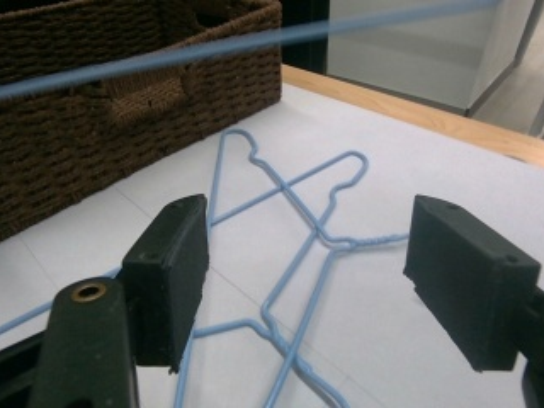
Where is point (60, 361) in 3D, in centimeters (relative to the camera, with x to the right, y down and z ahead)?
(-2.9, 2.2, 5.1)

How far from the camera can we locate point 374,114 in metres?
0.461

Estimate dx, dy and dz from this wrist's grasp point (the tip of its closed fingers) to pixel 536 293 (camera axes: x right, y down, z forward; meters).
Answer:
(0.040, 0.010, -0.044)

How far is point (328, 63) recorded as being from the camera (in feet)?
6.411

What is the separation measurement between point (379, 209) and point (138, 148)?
0.805 ft

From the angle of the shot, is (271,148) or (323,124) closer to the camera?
(271,148)

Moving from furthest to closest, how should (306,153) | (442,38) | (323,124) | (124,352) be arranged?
(442,38) → (323,124) → (306,153) → (124,352)

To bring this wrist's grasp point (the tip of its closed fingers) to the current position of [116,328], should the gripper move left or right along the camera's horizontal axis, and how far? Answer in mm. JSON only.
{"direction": "left", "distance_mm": 34}

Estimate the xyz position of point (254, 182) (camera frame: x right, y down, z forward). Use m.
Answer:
(-0.017, -0.021, 0.366)

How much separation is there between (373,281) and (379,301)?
1.8 cm

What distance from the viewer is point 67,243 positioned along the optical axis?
12.31 inches

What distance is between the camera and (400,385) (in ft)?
0.696

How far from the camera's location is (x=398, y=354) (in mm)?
226

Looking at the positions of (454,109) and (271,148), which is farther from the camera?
(454,109)

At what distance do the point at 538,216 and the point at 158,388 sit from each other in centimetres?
32.3

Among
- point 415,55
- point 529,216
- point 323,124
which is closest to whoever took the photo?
point 529,216

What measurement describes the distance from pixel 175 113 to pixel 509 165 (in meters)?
0.348

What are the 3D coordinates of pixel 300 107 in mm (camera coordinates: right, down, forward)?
(37, -126, 482)

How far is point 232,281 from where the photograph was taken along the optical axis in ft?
0.903

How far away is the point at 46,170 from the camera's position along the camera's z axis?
32.2 centimetres

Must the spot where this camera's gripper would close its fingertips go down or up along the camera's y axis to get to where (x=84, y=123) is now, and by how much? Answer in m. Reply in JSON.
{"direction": "up", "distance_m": 0.077}

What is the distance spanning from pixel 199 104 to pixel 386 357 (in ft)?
1.043

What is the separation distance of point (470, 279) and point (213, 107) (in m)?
0.388

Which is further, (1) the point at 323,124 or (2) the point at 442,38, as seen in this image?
(2) the point at 442,38

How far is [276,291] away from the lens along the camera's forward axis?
264 mm

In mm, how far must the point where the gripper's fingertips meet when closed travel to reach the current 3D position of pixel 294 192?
232

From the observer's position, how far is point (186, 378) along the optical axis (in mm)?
222
